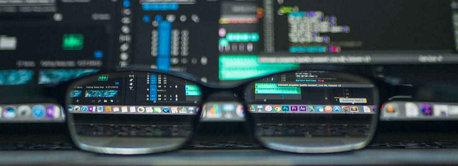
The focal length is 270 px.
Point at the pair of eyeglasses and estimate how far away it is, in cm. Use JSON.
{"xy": [185, 99], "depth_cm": 10.7}
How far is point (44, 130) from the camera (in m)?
0.117
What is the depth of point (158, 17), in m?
0.135
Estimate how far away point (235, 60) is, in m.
0.128
